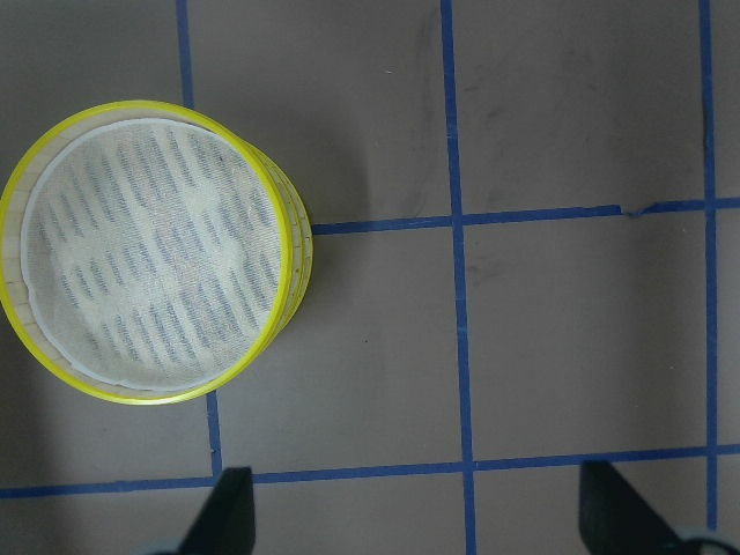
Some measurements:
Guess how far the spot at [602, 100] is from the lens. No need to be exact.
Around 49cm.
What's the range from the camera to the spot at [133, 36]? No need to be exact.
Roughly 49cm.
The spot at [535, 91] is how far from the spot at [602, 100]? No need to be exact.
My estimate is 6cm.
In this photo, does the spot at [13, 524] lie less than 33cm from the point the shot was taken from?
no
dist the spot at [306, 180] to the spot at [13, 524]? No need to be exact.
45cm or so.
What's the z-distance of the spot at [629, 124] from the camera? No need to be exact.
That's 49cm.
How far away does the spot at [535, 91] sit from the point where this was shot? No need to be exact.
The depth is 49cm.
